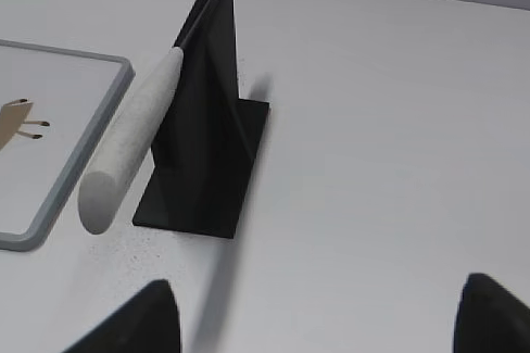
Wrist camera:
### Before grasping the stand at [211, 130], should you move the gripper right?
No

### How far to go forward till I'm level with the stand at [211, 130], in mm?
296 mm

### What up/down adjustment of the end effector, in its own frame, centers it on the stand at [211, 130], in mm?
Down: 41 mm

